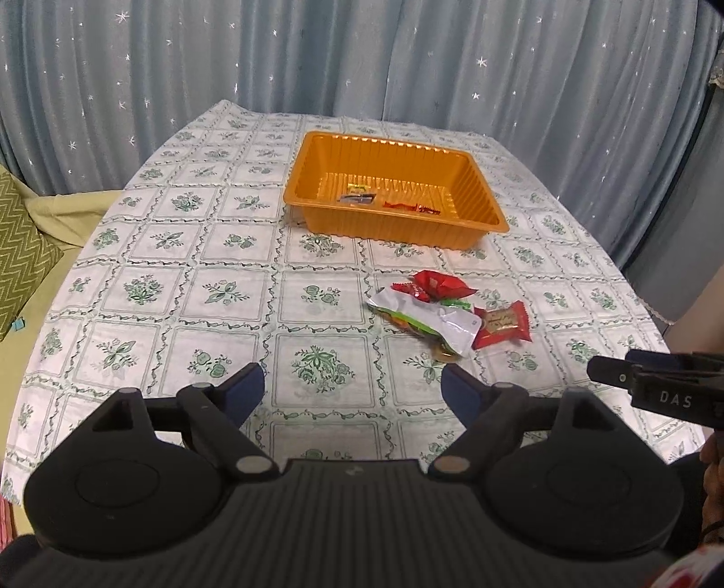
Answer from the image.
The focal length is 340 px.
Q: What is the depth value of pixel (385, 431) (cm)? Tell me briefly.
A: In camera coordinates, pixel (385, 431) has a depth of 25.2 cm.
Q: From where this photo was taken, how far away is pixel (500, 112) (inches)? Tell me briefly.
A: Pixel (500, 112) appears at a camera distance of 32.6 in.
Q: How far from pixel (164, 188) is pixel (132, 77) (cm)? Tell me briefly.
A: The vector from pixel (132, 77) to pixel (164, 188) has a length of 52.4 cm.
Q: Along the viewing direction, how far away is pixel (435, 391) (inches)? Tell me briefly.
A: In camera coordinates, pixel (435, 391) has a depth of 11.1 in.
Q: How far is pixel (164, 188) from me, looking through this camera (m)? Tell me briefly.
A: The camera sees pixel (164, 188) at a depth of 0.456 m.
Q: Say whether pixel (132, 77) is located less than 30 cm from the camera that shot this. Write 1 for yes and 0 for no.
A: 0
